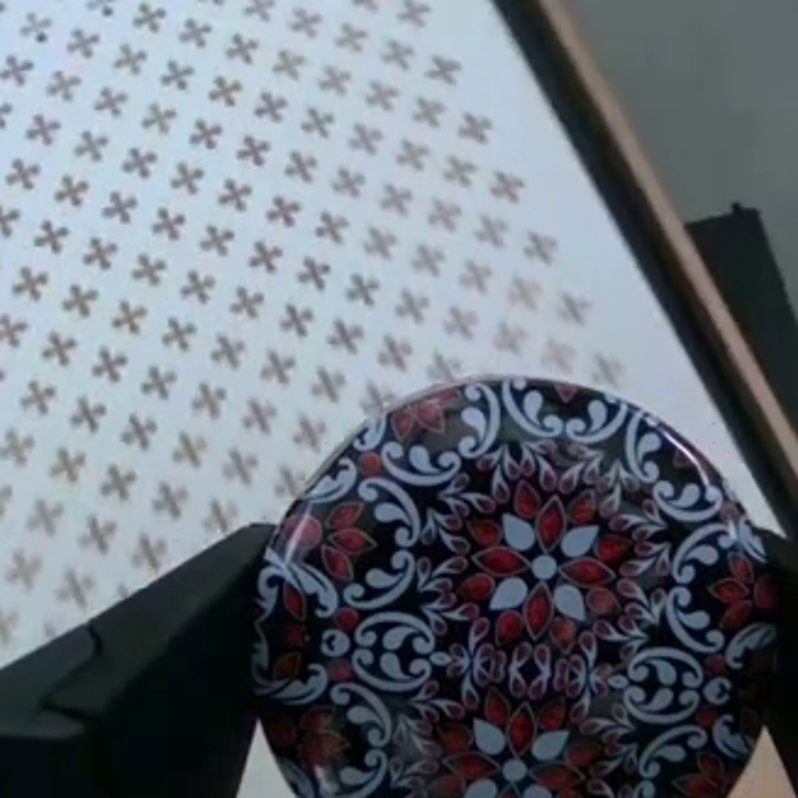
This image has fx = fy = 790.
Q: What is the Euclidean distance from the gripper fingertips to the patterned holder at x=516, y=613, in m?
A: 0.021 metres
